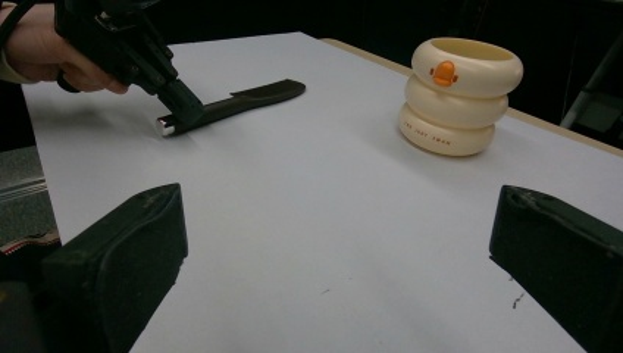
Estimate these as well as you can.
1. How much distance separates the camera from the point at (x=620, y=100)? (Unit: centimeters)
The point at (x=620, y=100) sits about 127 cm away.
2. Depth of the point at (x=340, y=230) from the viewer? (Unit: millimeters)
Estimated at 239 mm.
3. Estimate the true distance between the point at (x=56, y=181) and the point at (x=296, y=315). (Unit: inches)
Somewhere around 9 in.
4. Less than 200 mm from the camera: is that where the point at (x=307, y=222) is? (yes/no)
no
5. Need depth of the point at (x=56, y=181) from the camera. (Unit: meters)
Maybe 0.26 m.
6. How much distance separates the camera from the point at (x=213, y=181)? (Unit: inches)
That's 11 in.
